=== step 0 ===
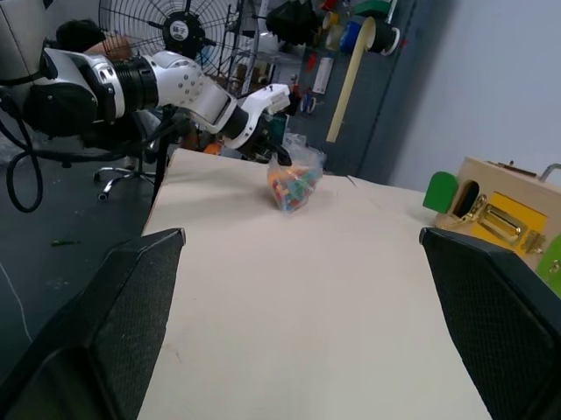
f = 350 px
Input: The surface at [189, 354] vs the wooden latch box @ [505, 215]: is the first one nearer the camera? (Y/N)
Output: Y
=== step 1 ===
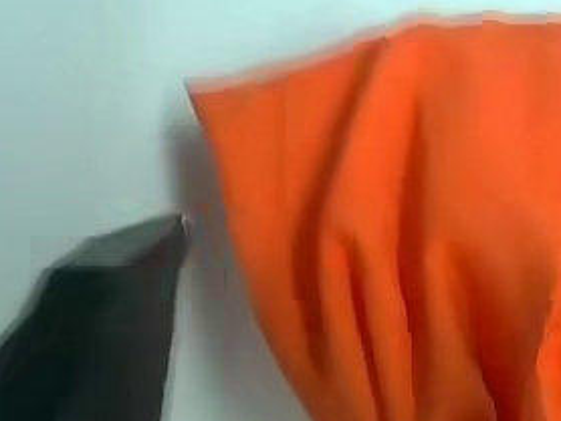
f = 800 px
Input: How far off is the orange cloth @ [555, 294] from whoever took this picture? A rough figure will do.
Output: around 116 millimetres
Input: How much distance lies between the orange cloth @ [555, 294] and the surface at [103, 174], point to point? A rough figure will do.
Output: around 76 millimetres
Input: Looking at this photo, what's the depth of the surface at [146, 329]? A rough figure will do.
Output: around 87 millimetres
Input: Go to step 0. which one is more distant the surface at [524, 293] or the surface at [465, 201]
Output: the surface at [465, 201]
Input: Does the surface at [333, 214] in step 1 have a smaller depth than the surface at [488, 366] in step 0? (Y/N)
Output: N
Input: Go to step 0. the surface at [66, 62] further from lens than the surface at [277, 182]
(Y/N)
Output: N
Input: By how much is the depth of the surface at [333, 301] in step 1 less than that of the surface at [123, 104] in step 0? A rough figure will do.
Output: 264 millimetres
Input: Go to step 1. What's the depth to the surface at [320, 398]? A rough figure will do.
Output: around 109 millimetres
